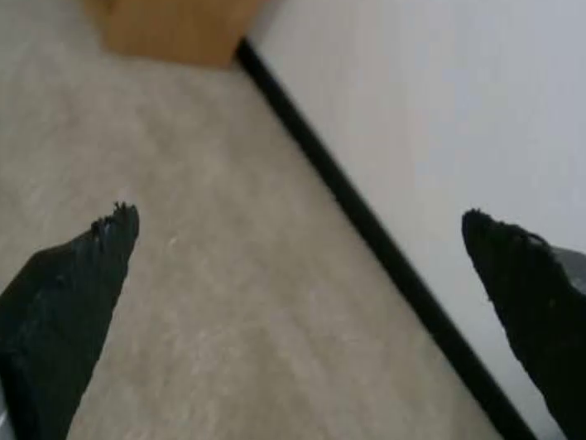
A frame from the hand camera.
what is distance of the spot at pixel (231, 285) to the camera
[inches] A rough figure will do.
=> 20 inches
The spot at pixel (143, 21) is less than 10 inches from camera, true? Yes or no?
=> No
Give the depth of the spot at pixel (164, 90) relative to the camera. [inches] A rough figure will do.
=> 26 inches
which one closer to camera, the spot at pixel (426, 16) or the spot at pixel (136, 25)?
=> The spot at pixel (136, 25)
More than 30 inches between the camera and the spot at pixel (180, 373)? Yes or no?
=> No
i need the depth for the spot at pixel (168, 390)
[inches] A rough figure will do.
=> 15 inches
